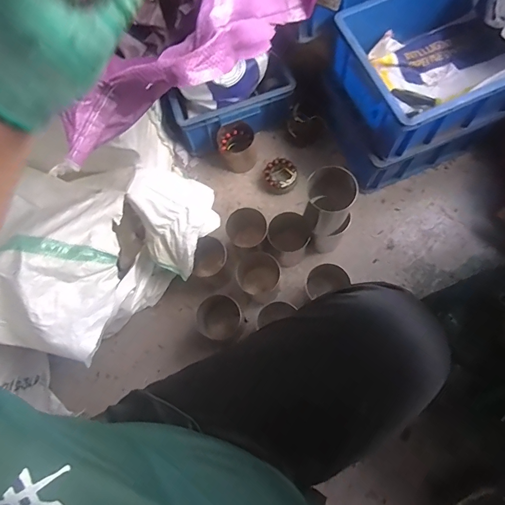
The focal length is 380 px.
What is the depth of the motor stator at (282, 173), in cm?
97.6
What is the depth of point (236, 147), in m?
0.930
